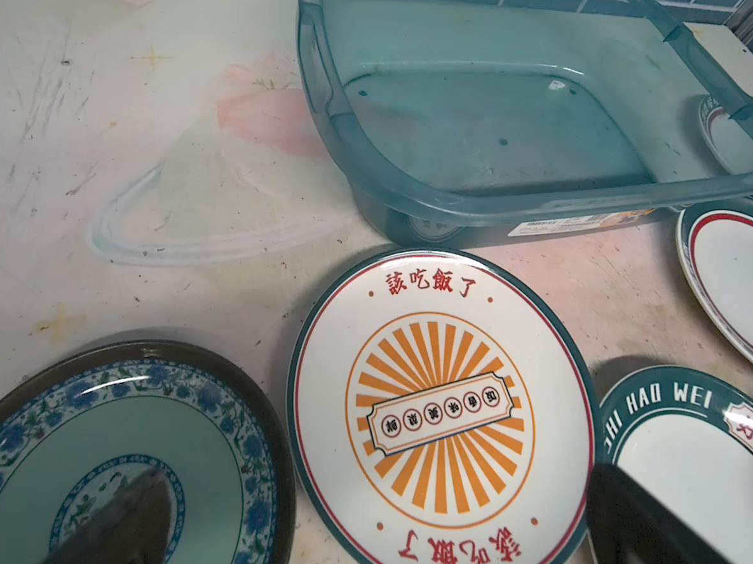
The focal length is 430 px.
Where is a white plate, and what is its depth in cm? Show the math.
Location: (441, 402)
Endpoints: (288, 412), (591, 419)
Apparent span = sqrt((591 - 288)^2 + (419 - 412)^2) = 303 px
Actual span: about 17.8 cm
Depth = focal length * actual span / apparent span = 430 * 17.8 / 303 = 25.3 cm
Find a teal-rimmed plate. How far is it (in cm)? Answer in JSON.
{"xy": [691, 436], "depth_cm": 27.8}
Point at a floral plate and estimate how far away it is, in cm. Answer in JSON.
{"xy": [145, 404], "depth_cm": 22.4}
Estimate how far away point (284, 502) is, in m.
0.207
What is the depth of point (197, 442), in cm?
22.1
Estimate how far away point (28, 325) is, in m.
0.234
